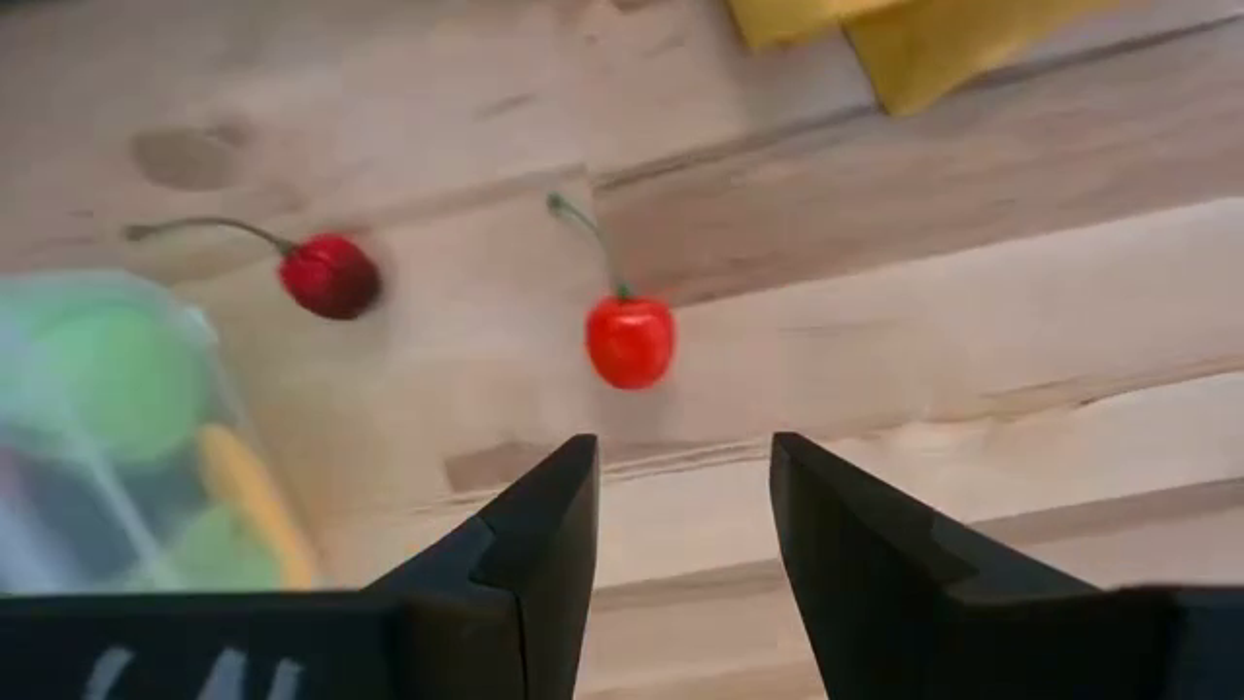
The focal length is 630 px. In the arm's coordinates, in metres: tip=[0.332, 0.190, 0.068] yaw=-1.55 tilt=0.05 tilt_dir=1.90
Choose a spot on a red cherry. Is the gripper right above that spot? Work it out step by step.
Red cherry: pixel (628, 321)
Where the gripper would land: (685, 322)
Offset right in the picture ≈ -0.015 m
Offset up in the picture ≈ 0.006 m
Picture right, in the arm's axes = (cos(yaw), sin(yaw)) = (cos(-1.55), sin(-1.55)) = (0.021, -1.000)
Picture up, in the arm's axes = (-sin(yaw), cos(yaw)) = (1.000, 0.021)
Move = offset right × picture right + offset up × picture up = -0.015 × (0.021, -1.000) + 0.006 × (1.000, 0.021) = (0.006, 0.015) m
Goal = tip + move = (0.332, 0.190) + (0.006, 0.015) = (0.338, 0.205) m
Length of the move = √(0.006² + 0.015²) = 0.016 m
Lined up (within 0.02 m)? 0.016 < 0.02, so yes
